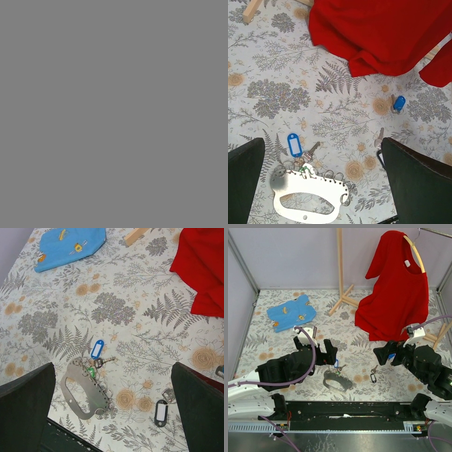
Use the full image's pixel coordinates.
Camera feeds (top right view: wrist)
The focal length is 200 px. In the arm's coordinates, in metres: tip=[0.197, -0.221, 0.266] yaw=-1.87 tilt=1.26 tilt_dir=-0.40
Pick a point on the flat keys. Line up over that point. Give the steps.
Flat keys: pixel (314, 148)
Going straight down, the gripper lands at: (285, 171)
Offset right in the image ≈ 0.054 m
Offset up in the image ≈ 0.046 m
Image right, in the arm's axes = (cos(yaw), sin(yaw)) = (cos(-1.87), sin(-1.87)) = (-0.295, -0.956)
Image up, in the arm's axes = (-sin(yaw), cos(yaw)) = (0.956, -0.295)
Move = offset right × image right + offset up × image up = 0.054 × (-0.295, -0.956) + 0.046 × (0.956, -0.295) = (0.028, -0.065) m
Goal = tip + move = (0.197, -0.221) + (0.028, -0.065) = (0.225, -0.286) m
Distance to move = √(0.028² + (-0.065)²) = 0.071 m
Lined up before moving (within 0.02 m)? 0.071 ≥ 0.02, so no
